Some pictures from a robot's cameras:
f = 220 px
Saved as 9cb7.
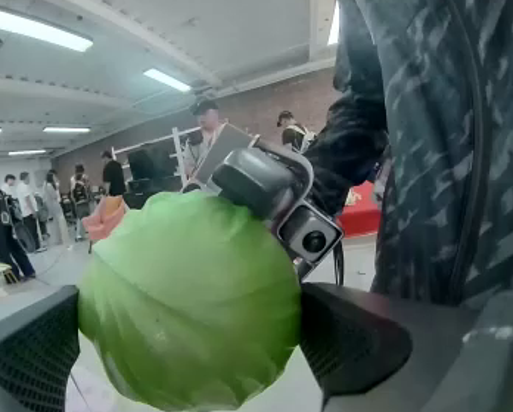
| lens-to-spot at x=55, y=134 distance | 350 cm |
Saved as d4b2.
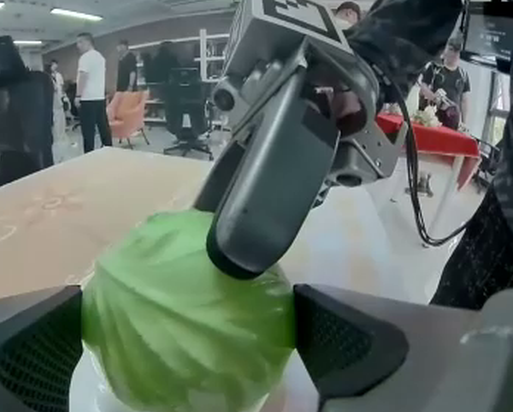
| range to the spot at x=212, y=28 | 326 cm |
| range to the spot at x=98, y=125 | 214 cm |
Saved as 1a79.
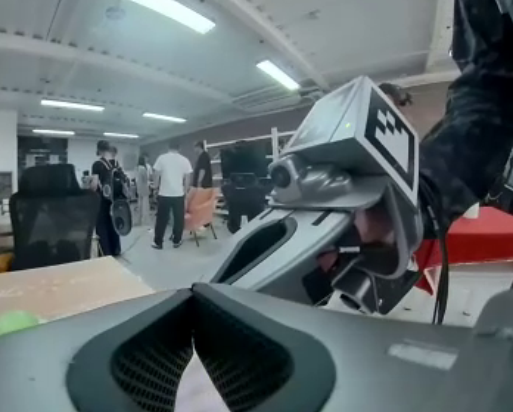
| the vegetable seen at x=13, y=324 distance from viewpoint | 22 cm |
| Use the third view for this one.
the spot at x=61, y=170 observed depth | 85 cm |
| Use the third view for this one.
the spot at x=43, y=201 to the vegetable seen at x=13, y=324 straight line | 95 cm |
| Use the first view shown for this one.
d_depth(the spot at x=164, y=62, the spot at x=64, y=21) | 164 cm |
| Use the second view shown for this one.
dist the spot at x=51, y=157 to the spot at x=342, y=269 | 83 cm |
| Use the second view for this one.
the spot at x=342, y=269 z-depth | 24 cm |
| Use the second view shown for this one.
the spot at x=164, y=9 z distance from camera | 297 cm |
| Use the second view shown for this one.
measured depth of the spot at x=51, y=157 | 52 cm |
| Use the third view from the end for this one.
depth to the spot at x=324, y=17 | 264 cm |
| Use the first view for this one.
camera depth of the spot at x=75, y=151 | 415 cm |
